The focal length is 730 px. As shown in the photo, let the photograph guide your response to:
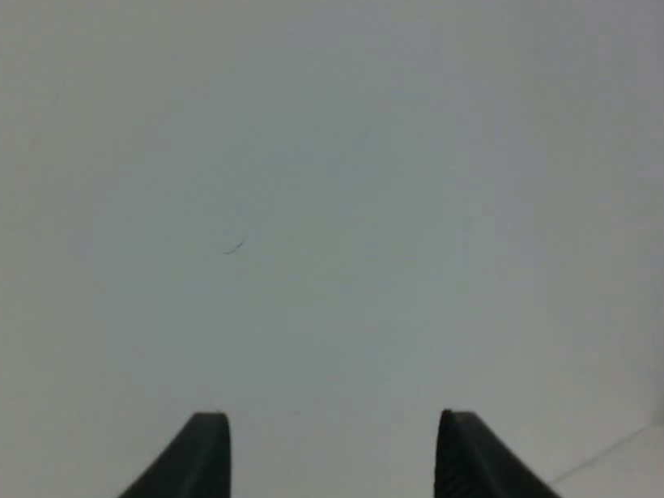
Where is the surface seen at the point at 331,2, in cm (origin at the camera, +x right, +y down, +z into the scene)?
(-0.1, -21.5, 64.7)

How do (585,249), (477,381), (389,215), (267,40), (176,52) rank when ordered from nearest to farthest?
1. (176,52)
2. (267,40)
3. (389,215)
4. (477,381)
5. (585,249)

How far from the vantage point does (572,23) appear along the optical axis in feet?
2.656

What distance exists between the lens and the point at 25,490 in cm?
53.7

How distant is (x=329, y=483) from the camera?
0.691 m

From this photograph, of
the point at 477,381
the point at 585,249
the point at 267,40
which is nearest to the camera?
the point at 267,40

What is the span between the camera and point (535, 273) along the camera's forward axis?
82.4 cm

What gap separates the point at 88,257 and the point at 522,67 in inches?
19.13

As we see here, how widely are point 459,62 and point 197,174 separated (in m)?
0.299

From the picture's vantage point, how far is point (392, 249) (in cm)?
71.1

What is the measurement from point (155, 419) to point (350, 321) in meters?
0.203

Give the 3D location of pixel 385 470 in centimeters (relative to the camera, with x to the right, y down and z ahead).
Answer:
(5.3, 22.2, 72.7)

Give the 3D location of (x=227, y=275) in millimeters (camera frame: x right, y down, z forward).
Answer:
(-88, 23, 615)

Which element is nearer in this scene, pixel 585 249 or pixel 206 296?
pixel 206 296

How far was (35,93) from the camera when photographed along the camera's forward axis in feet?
1.695

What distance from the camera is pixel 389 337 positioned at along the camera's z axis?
2.356ft

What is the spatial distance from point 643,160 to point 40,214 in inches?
27.44

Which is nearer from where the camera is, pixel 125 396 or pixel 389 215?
pixel 125 396

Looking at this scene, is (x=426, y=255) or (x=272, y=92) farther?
(x=426, y=255)

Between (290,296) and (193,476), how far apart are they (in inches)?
22.11

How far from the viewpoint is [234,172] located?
609 mm

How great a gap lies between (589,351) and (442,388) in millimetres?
230

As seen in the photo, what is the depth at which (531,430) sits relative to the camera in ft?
2.770
